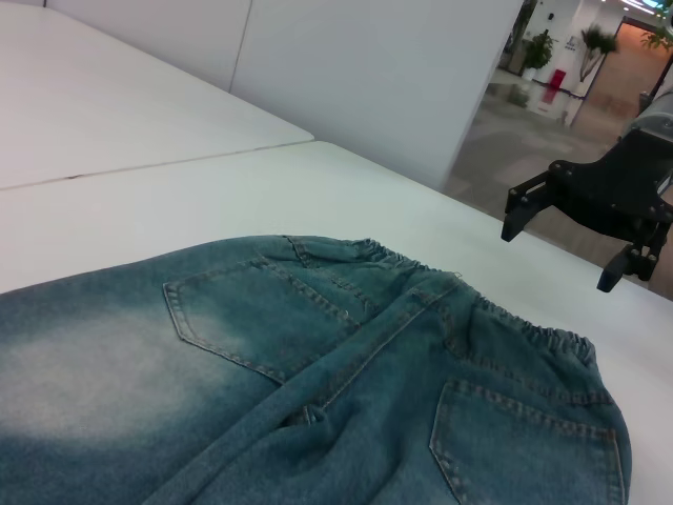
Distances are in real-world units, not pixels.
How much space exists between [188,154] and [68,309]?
365 millimetres

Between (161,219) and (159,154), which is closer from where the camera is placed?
(161,219)

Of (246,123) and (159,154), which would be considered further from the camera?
(246,123)

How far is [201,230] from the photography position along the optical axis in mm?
569

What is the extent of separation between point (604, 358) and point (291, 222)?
32.5cm

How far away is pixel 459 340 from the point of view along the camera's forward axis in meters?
0.523

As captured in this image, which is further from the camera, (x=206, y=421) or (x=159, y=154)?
(x=159, y=154)

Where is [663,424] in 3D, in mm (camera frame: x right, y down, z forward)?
(270, 136, 523)

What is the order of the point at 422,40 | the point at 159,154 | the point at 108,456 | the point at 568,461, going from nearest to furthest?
the point at 108,456
the point at 568,461
the point at 159,154
the point at 422,40

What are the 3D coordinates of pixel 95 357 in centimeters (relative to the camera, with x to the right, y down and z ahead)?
(-13.7, 5.9, 37.8)

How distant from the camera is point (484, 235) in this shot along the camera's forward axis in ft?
2.694

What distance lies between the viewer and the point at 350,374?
423 millimetres

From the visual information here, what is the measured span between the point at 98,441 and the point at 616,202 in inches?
18.03

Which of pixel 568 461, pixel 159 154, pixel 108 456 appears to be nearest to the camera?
pixel 108 456

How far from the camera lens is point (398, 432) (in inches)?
15.69

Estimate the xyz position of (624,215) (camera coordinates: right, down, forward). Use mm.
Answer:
(255, -35, 560)

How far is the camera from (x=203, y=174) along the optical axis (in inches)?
27.34

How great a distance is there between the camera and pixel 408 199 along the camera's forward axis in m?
0.853

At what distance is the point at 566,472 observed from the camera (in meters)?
0.419

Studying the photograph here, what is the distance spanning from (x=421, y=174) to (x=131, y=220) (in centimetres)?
54.6

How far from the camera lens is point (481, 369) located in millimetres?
496

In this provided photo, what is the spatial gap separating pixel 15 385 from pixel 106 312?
0.279 feet

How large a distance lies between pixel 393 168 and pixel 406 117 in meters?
0.082
